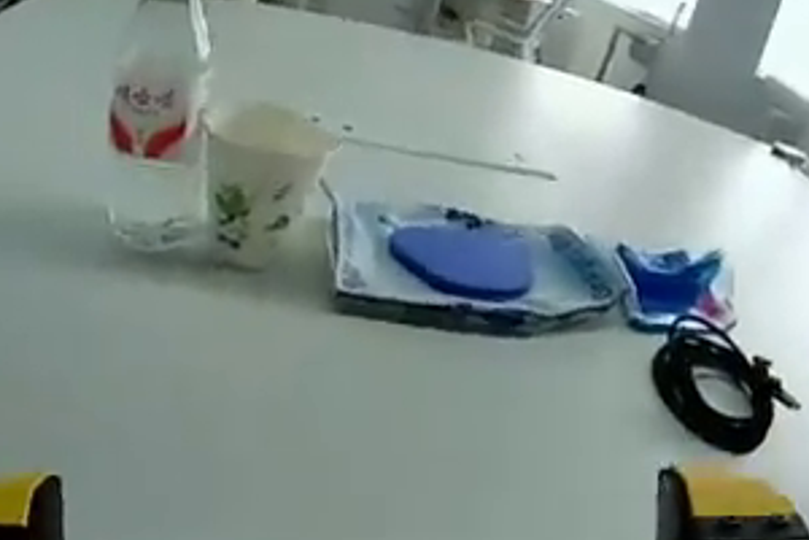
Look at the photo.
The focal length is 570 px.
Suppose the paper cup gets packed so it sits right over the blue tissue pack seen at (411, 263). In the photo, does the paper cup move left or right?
right
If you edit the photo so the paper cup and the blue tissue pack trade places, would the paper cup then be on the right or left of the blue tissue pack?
right
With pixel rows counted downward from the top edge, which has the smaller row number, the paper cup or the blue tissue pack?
the paper cup
